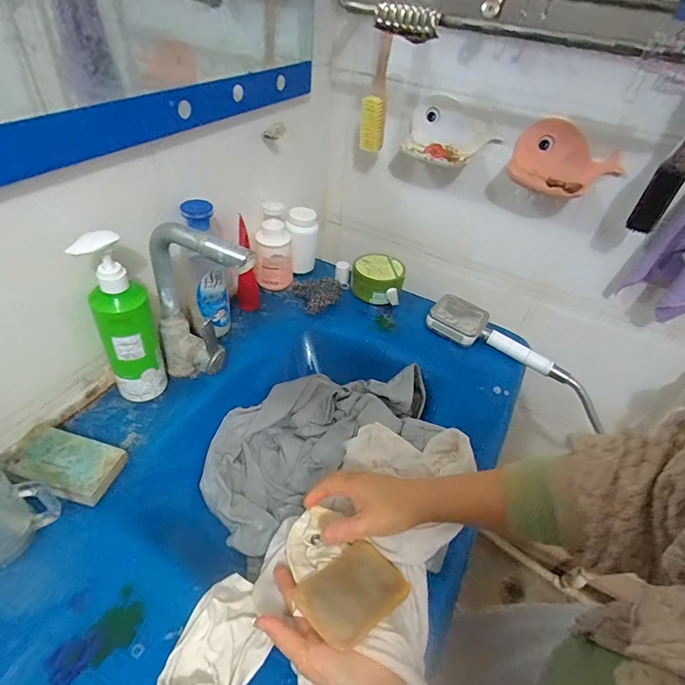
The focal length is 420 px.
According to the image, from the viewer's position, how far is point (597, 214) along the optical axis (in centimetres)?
69.2

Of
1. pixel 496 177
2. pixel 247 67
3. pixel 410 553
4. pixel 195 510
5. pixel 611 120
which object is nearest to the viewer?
pixel 410 553

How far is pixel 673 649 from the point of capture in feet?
0.70

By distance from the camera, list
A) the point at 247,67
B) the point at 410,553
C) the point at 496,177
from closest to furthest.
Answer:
the point at 410,553 < the point at 496,177 < the point at 247,67

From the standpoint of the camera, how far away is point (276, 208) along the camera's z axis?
0.72 m

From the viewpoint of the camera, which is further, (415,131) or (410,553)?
(415,131)

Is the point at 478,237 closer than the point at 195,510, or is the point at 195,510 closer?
the point at 195,510

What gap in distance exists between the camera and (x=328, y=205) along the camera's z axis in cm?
93.2

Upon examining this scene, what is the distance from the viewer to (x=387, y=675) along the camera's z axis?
1.140 feet

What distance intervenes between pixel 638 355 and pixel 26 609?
95.8 centimetres

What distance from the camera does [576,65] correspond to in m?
0.60

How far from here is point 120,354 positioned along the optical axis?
52.5 centimetres

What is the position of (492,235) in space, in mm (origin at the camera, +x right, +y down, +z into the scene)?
(280, -199, 801)

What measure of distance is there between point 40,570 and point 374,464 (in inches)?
14.84

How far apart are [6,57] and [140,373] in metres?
0.99

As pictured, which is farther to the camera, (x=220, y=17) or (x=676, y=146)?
(x=220, y=17)

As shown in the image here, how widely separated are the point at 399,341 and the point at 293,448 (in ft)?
0.87

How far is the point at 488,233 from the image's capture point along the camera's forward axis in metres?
0.80

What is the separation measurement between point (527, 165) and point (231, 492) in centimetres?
68.6

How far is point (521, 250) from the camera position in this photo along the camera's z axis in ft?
2.59

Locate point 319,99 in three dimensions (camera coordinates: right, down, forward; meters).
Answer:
(-0.040, -0.423, 0.745)

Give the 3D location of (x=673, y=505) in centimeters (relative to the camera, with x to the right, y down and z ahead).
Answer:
(23.3, 11.5, 30.0)

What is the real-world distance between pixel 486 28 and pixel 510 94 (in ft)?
0.48
